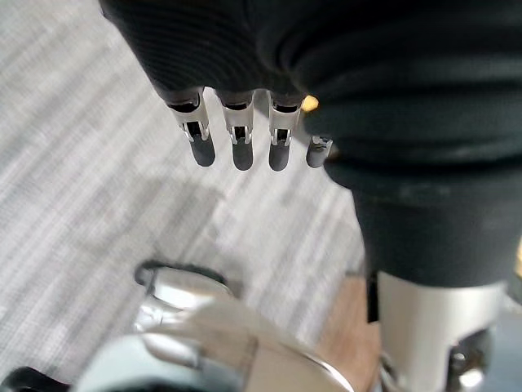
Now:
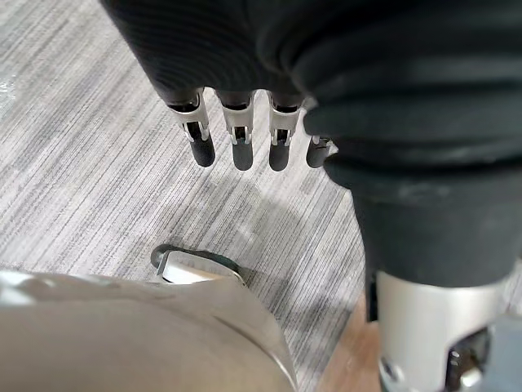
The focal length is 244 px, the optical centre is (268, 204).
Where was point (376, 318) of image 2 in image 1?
on the gripper
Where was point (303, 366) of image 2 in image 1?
hidden
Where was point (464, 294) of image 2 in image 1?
on the gripper
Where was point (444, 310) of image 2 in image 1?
on the gripper
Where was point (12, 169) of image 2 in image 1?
out of view
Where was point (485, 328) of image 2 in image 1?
on the gripper
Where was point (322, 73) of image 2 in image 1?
on the gripper
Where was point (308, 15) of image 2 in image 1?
on the gripper
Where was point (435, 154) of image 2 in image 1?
on the gripper
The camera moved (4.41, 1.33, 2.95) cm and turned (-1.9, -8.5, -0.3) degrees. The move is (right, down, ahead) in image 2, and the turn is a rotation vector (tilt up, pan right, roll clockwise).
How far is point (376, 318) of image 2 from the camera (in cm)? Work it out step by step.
In image 1: it moves with the camera, so can't triangulate
Depth ≈ 7.2 cm
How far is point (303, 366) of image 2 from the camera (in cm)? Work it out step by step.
In image 1: hidden, so can't triangulate
Depth ≈ 49.9 cm
